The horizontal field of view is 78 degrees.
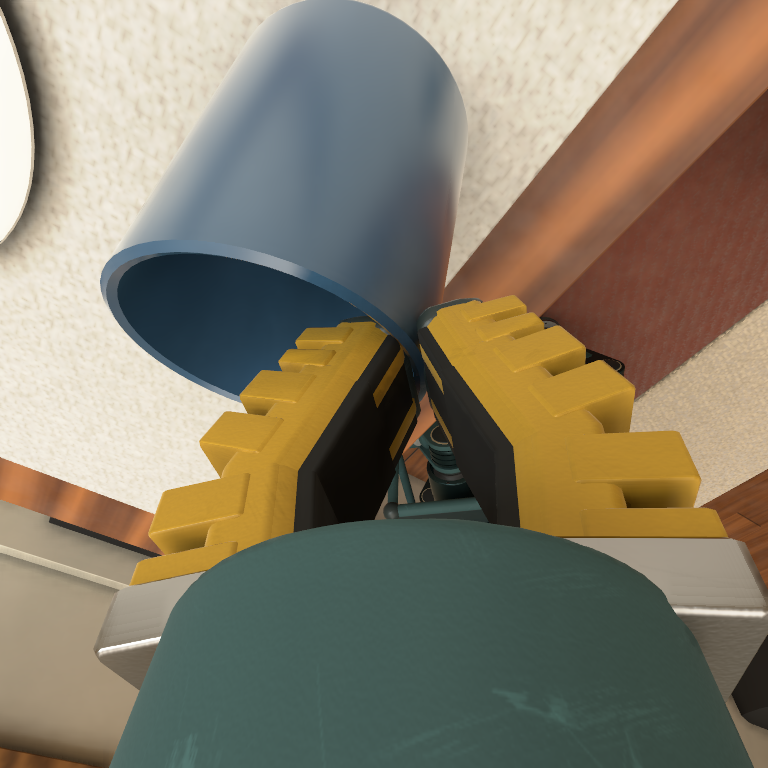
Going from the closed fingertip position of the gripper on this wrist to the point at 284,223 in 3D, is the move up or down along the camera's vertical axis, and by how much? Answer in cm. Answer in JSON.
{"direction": "up", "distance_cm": 3.3}

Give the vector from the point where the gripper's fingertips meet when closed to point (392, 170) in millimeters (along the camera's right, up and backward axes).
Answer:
(-6, 52, 2)

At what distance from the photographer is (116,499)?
39.2 cm

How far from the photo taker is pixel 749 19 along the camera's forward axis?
189 millimetres

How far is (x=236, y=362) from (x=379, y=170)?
0.290 ft

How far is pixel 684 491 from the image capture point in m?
0.064

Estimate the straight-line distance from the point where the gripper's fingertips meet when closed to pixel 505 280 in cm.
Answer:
16.8

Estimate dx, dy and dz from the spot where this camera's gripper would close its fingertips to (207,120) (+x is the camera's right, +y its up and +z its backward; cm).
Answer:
(-5.3, 6.7, -0.2)

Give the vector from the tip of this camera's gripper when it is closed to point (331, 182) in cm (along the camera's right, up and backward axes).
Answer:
(-2.0, 4.5, 1.3)

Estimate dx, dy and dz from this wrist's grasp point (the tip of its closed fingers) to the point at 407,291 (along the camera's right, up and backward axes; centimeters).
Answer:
(-0.3, 2.2, 0.7)

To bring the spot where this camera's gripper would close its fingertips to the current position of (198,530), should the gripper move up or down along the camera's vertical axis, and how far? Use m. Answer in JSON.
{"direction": "down", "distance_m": 0.023}

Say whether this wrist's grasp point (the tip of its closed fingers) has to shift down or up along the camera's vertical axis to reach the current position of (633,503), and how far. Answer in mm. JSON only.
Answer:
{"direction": "down", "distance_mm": 17}

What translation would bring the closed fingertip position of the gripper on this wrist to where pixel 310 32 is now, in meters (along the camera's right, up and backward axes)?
(-0.028, 0.095, -0.010)

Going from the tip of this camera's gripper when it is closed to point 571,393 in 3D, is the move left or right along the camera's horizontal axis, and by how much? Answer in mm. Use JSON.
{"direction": "right", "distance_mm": 23}

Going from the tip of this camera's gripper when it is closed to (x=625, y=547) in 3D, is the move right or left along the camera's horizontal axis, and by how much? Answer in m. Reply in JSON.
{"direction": "right", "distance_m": 0.020}

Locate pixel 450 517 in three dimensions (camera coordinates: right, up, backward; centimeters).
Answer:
(12.0, -24.2, -85.9)

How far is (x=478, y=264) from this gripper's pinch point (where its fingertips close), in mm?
161

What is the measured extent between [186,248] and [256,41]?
8.2cm

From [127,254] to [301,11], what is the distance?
0.091 metres

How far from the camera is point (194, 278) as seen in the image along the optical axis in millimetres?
160
